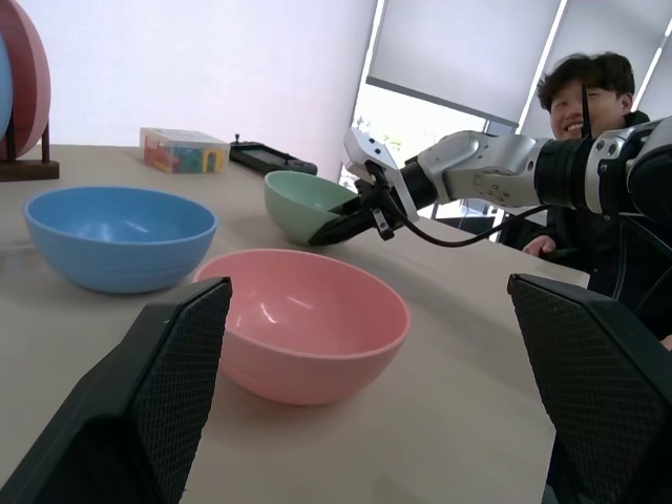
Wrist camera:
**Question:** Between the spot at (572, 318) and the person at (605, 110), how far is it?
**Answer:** The distance is about 107.3 cm.

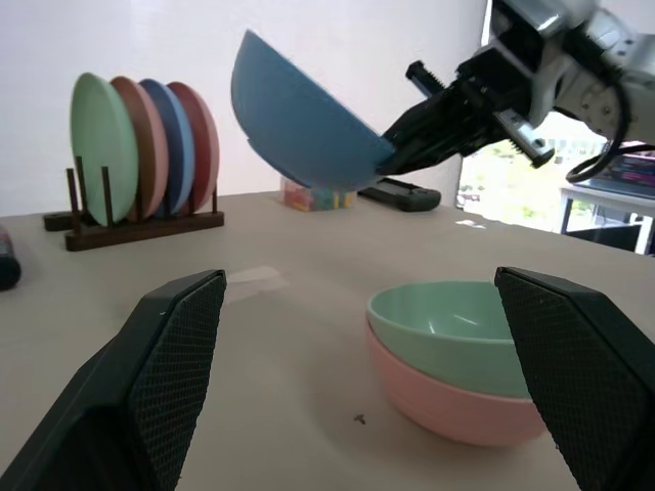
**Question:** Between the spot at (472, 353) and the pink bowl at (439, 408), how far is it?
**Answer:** The distance is about 4.3 cm.

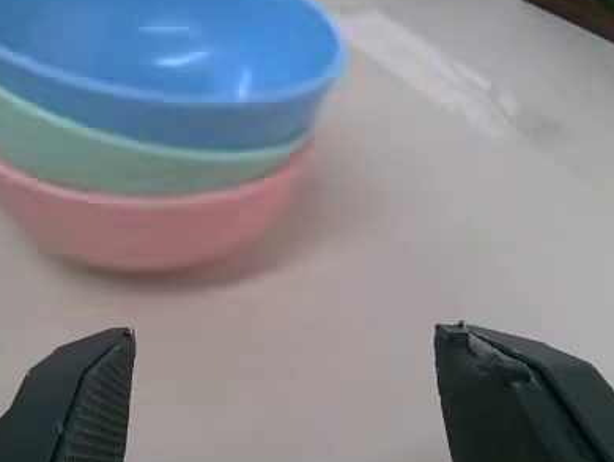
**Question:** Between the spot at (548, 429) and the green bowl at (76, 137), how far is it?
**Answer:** The distance is about 14.1 cm.

